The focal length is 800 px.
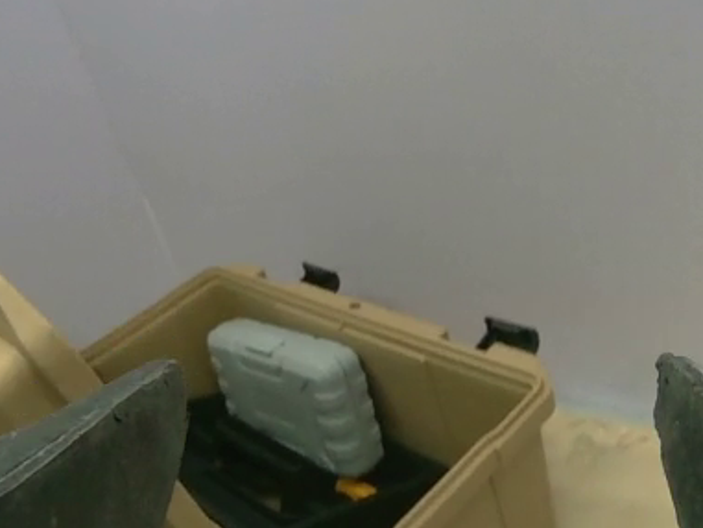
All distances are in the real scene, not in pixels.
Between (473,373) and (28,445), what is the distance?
507 millimetres

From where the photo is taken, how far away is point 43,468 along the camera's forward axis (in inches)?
3.74

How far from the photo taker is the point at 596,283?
2.279 feet

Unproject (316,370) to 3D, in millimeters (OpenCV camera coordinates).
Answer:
(-28, 90, 681)

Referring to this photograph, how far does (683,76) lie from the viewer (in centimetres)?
55.0

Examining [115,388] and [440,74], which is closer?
[115,388]

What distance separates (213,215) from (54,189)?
178mm

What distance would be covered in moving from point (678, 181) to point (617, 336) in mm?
175

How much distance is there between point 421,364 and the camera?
63.3cm

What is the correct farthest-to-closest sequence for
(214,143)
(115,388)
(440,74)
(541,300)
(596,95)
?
(214,143)
(541,300)
(440,74)
(596,95)
(115,388)

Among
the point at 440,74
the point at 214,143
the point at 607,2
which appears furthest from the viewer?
the point at 214,143

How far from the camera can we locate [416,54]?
2.203ft

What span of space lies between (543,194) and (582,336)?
0.151m

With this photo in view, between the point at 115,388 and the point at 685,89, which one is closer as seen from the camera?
the point at 115,388

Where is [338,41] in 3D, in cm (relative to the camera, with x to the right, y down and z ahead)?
(-1.0, -19.6, 71.3)

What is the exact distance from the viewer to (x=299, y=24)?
72.7cm

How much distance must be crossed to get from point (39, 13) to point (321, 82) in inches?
14.48

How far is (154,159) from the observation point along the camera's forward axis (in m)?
0.969

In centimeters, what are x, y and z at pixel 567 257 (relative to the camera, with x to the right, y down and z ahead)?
(19.2, -0.6, 69.7)

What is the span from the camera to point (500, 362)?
0.572 meters

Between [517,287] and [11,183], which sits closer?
[517,287]

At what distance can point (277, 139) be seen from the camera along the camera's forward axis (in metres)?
0.827

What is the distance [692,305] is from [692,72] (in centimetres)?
20.5
